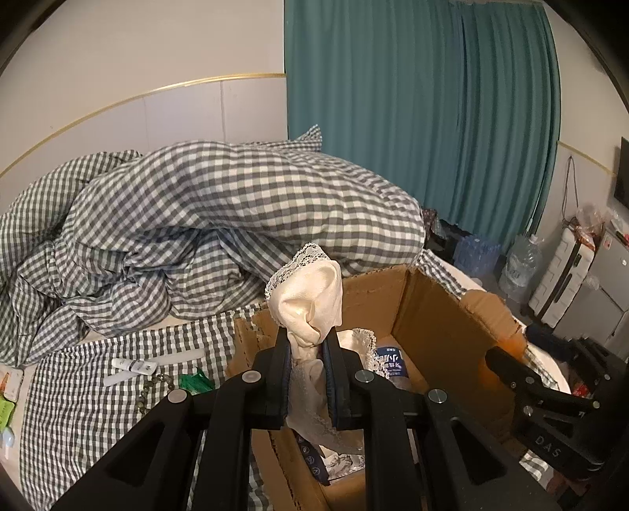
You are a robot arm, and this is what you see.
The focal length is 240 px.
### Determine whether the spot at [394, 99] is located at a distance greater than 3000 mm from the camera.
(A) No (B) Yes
A

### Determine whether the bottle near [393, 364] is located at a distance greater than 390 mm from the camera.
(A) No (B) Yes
A

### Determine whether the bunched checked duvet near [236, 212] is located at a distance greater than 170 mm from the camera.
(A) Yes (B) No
A

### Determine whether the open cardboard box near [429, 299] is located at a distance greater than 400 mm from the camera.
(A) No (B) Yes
A

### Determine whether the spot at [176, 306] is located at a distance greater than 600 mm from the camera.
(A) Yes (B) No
B

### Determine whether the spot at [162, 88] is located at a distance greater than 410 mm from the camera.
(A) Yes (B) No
A

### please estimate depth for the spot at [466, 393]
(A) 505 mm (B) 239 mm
B

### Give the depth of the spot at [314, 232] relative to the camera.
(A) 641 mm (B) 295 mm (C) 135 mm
B

